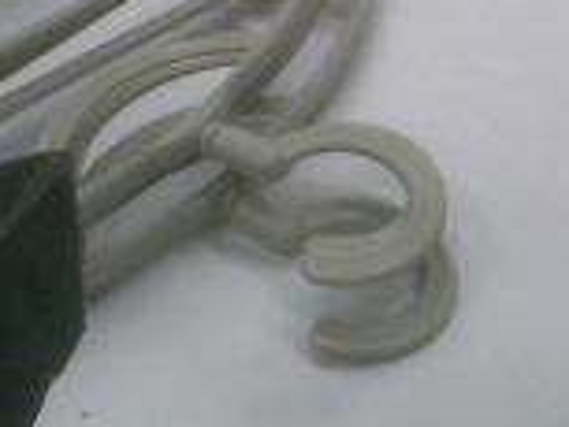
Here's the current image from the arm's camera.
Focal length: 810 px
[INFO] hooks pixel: (362,235)
